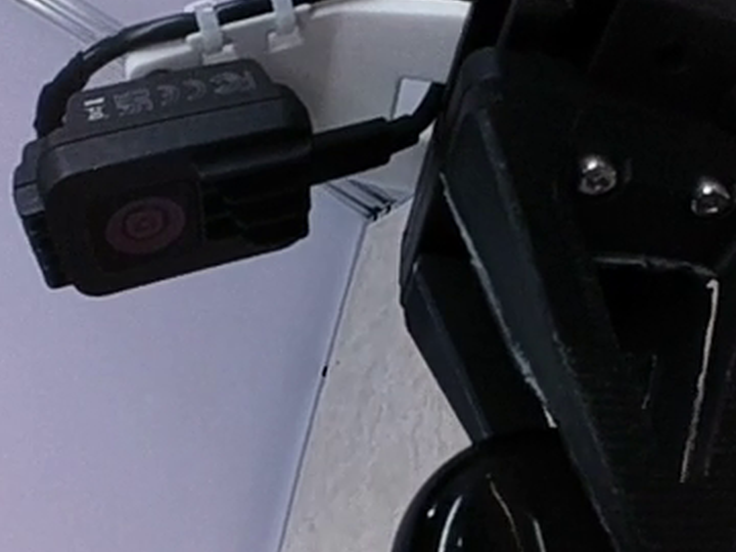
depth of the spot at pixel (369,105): 14.6 cm
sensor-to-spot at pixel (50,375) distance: 68.8 cm
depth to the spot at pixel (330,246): 94.0 cm
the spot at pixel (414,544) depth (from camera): 9.9 cm
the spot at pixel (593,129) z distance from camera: 10.6 cm
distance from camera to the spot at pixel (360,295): 84.0 cm
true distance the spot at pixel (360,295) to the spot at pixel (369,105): 69.6 cm
